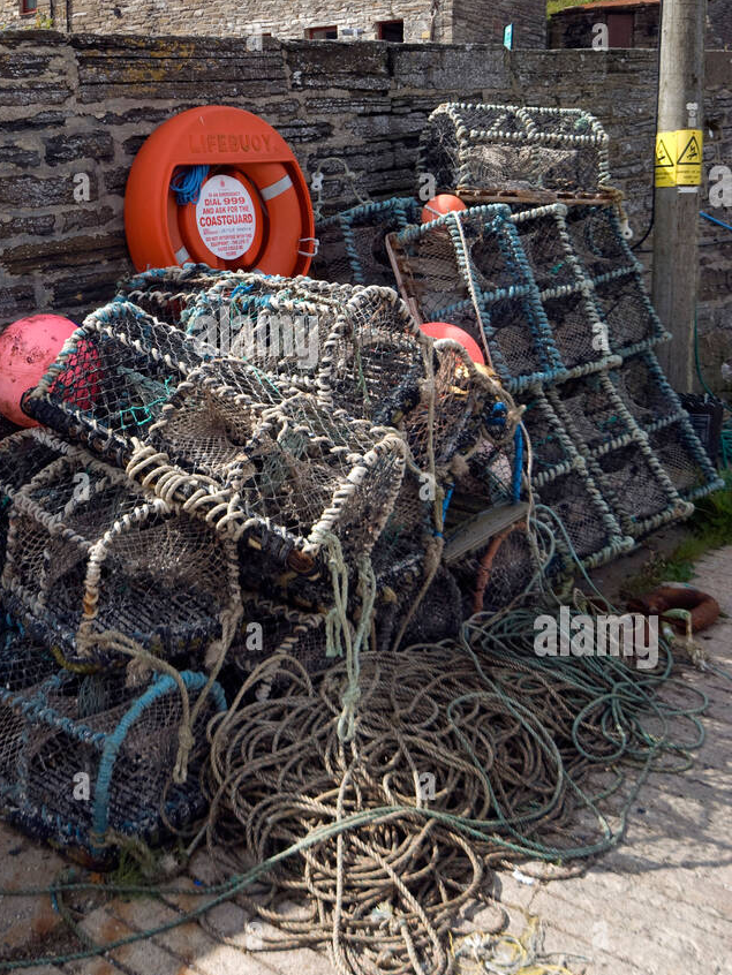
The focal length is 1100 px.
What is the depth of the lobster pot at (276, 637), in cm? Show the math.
Endpoints: (226, 663), (331, 663)
Real size ≈ 29.0 cm
Size in pixels = 331 - 226 = 105 px
Depth = focal length · real size / size in pixels = 1100 · 29.0 / 105 = 303.8 cm
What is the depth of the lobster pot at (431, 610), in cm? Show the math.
Endpoints: (374, 624), (462, 598)
Real size ≈ 29.0 cm
Size in pixels = √((462 - 374)² + (624 - 598)²) = 92 px
Depth = focal length · real size / size in pixels = 1100 · 29.0 / 92 = 346.7 cm
